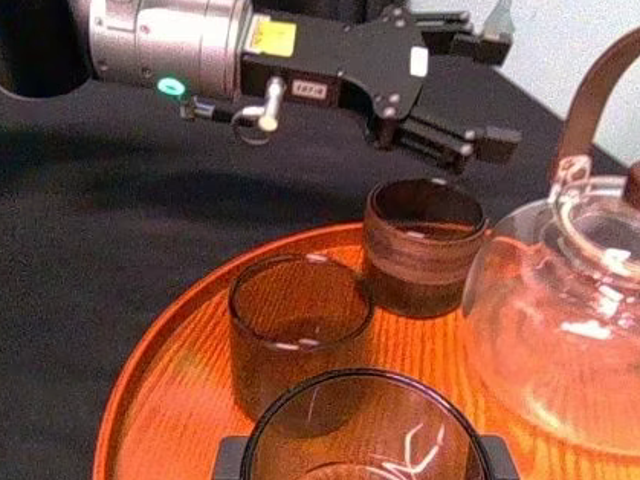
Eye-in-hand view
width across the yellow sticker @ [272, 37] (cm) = 2
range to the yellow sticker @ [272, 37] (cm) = 32
